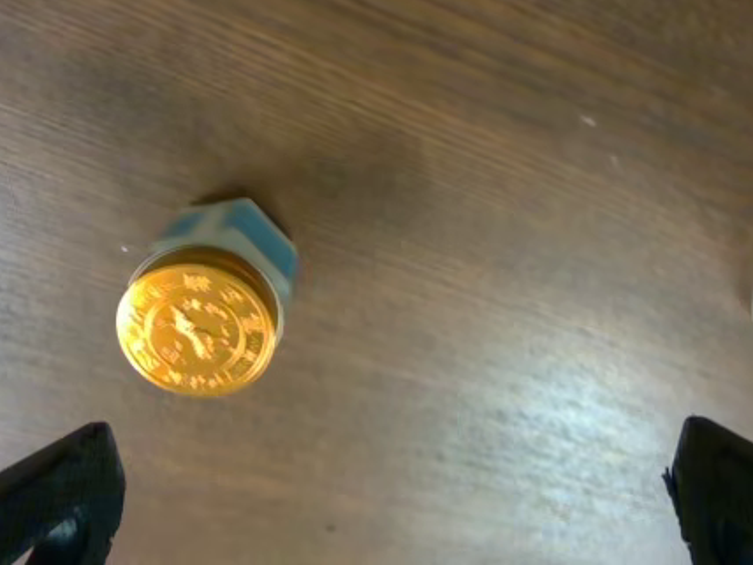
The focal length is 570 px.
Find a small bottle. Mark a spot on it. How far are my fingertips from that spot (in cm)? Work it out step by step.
Where the fingertips would meet: pixel (396, 451), depth: about 9.5 cm
Small bottle: pixel (199, 315), depth: about 13.9 cm
Ahead = object depth - fingertip depth = 13.9 - 9.5 = 4.4 cm
Right of the fingertips: about -4.8 cm
Down from the fingertips: about -1.8 cm
Straight-line distance = sqrt(ahead^2 + right^2 + down^2) = sqrt(4.4^2 + (-4.8)^2 + (-1.8)^2) = 6.8 cm
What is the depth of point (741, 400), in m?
0.235
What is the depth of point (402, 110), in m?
0.177
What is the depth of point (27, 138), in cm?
17.0
